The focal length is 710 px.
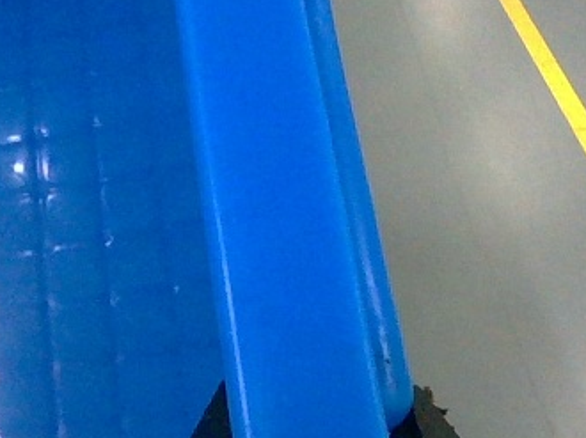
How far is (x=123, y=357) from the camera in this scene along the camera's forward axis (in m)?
0.229

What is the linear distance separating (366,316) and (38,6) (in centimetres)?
23.7

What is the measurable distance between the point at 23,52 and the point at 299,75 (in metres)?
0.213

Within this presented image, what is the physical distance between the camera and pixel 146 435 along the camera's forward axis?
8.72 inches

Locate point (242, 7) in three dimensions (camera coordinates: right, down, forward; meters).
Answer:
(-0.006, -0.025, 0.084)

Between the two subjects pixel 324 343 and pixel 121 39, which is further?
pixel 121 39

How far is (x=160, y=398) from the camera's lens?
0.226 metres

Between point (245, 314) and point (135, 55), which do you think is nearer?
point (245, 314)

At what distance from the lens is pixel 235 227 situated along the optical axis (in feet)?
0.247

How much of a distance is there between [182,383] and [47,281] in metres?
0.059

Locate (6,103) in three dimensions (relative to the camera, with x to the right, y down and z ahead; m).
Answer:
(-0.106, -0.043, 0.257)

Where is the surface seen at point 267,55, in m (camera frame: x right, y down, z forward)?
(-0.003, -0.019, 0.082)

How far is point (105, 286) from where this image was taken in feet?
0.779

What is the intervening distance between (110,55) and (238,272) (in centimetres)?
20.7

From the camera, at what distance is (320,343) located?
73 millimetres

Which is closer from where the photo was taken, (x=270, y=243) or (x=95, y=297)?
(x=270, y=243)

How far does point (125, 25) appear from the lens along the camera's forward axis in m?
0.264

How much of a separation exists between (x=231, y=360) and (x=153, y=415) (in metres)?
0.163

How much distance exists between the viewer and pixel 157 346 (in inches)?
9.10

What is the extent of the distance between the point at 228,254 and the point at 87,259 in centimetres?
17.9

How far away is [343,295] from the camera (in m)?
0.074
